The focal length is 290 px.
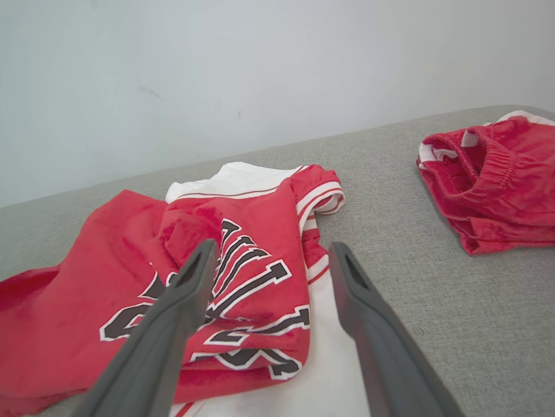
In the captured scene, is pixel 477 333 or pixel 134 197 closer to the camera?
pixel 477 333

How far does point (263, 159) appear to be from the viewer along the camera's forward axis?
1.298 feet

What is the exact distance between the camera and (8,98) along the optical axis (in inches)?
23.03

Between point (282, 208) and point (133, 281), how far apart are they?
13.7 centimetres

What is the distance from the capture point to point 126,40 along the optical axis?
20.51 inches

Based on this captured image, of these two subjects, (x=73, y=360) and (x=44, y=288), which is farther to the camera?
(x=44, y=288)

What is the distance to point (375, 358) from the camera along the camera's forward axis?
6.5 cm

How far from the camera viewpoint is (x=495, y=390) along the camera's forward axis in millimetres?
138

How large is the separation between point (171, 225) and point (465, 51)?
0.582m

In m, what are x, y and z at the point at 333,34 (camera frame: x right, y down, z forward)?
(0.095, -0.298, 0.506)

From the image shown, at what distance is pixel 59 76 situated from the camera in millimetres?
558

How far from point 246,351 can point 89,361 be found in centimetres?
10.1

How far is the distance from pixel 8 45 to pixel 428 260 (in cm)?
77.8

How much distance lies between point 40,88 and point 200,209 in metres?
0.585

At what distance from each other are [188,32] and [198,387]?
0.553 meters

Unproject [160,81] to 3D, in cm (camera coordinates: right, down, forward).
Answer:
(-22.6, -24.4, 56.0)

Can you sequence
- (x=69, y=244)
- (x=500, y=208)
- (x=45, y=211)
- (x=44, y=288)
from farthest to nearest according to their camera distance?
(x=45, y=211) > (x=69, y=244) > (x=44, y=288) > (x=500, y=208)

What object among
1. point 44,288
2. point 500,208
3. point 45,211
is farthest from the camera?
point 45,211

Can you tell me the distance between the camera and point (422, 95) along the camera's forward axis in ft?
1.831

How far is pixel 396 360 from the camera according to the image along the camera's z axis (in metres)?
0.063

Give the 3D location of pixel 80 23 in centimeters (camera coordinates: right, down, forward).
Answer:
(-34.9, -32.6, 50.7)

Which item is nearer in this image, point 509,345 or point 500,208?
point 509,345

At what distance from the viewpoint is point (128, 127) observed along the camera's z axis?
0.614 meters
